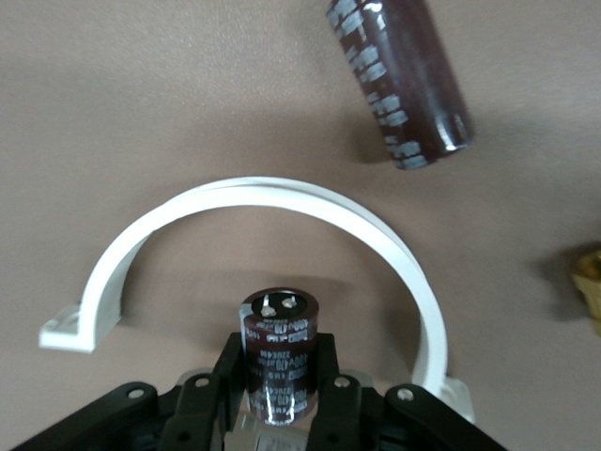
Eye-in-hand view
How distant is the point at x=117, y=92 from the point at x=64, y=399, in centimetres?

approx. 17.3 centimetres

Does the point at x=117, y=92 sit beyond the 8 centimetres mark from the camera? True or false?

true

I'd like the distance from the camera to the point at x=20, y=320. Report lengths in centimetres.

approx. 18.8 centimetres

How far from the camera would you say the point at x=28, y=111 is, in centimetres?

approx. 15.2 centimetres

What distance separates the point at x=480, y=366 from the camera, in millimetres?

approx. 178 millimetres

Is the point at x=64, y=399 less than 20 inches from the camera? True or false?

true

